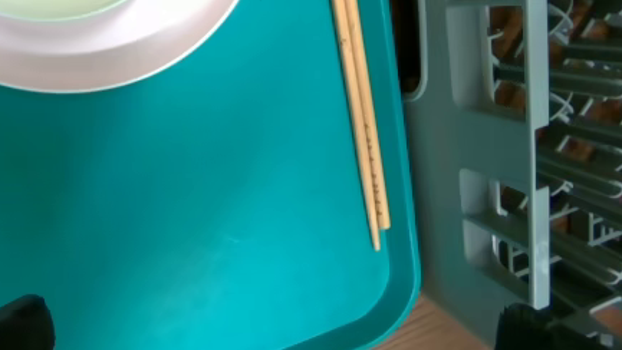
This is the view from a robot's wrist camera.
Ranking the spot at pixel (214, 50) and the spot at pixel (173, 334) by distance from the camera, which comes out farther? Tell me briefly. The spot at pixel (173, 334) is further away.
